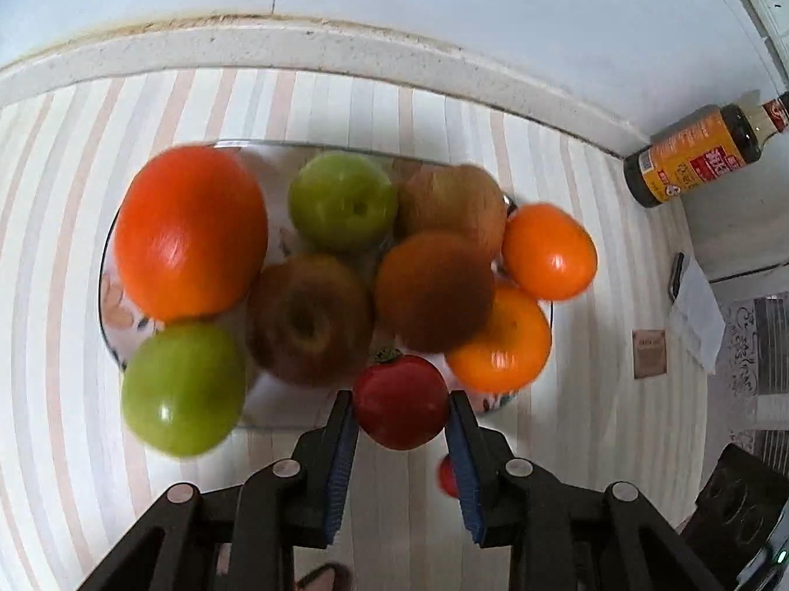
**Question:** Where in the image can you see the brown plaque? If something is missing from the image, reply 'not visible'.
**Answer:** [648, 354]

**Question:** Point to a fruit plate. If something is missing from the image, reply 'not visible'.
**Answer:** [257, 412]

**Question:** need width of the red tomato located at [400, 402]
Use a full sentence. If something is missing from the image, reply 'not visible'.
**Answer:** The span of the red tomato located at [400, 402] from edge to edge is 3.0 cm.

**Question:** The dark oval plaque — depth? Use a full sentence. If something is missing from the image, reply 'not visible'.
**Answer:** not visible

